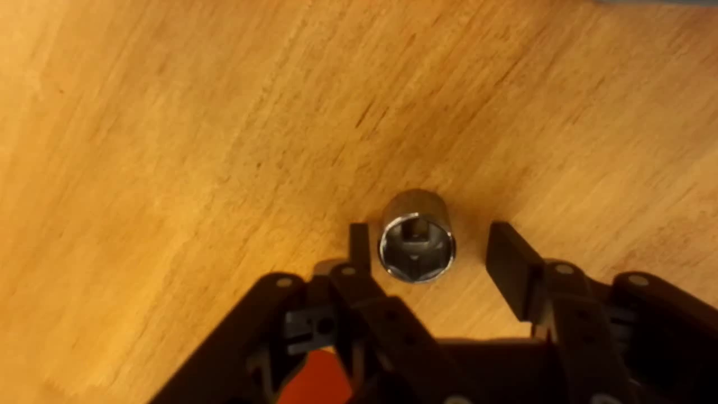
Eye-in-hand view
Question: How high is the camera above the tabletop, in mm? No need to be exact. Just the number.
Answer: 157

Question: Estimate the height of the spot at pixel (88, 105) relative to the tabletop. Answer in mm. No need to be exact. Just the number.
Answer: 0

